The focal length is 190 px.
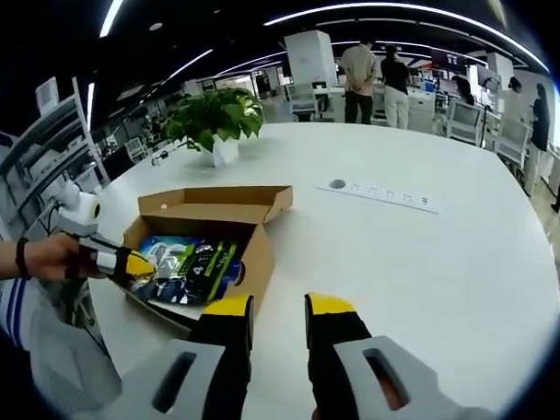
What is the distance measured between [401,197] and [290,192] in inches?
9.67

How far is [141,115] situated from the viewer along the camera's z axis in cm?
420.5

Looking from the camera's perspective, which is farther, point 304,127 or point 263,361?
point 304,127

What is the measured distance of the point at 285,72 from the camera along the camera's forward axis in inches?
172.61

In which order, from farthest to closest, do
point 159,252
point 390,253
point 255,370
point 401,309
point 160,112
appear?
point 160,112
point 159,252
point 390,253
point 401,309
point 255,370

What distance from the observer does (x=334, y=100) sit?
2629 millimetres

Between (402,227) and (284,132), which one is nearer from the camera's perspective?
(402,227)

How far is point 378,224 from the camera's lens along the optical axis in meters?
0.322

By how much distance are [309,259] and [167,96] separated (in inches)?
258.87

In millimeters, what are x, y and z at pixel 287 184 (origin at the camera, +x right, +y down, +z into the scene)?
(20, -64, 489)

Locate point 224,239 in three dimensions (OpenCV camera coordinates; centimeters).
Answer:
(-8.5, 4.4, 28.6)

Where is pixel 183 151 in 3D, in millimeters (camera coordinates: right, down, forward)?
(-604, -369, 1079)

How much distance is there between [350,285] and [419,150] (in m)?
0.580

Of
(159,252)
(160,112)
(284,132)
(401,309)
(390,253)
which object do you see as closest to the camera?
(401,309)

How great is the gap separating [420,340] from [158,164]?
1321mm

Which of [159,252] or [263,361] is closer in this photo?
[263,361]

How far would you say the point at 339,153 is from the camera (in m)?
0.589

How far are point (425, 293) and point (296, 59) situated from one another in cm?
532.0

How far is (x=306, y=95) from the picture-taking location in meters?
2.809

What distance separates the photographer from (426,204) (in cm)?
33.2

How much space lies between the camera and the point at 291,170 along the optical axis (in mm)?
545

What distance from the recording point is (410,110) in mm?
1883

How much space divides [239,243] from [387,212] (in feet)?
0.917
